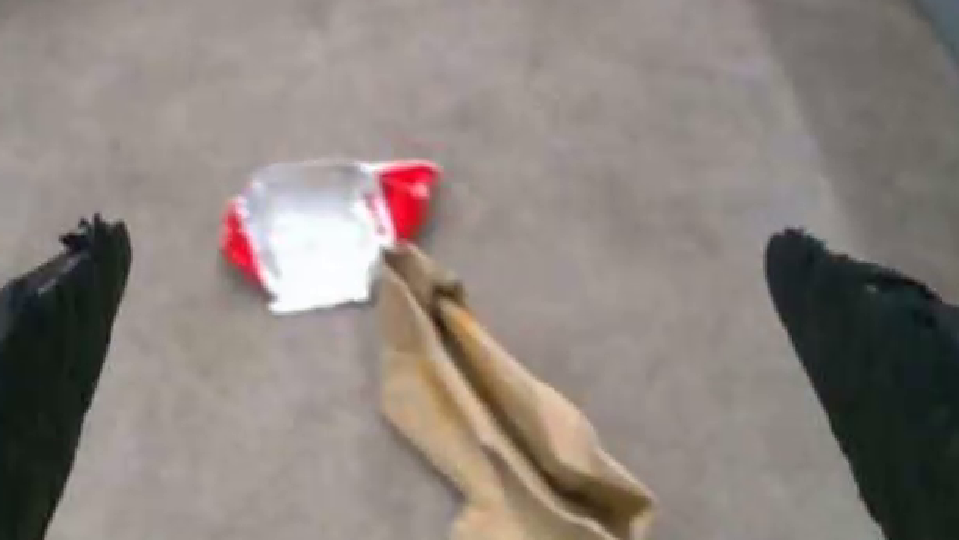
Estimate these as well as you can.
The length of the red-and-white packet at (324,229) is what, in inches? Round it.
6 inches
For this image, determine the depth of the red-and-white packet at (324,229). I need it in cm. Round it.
52 centimetres
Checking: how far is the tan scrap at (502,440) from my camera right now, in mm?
387 millimetres
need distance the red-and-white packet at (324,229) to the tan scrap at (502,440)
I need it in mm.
188 millimetres
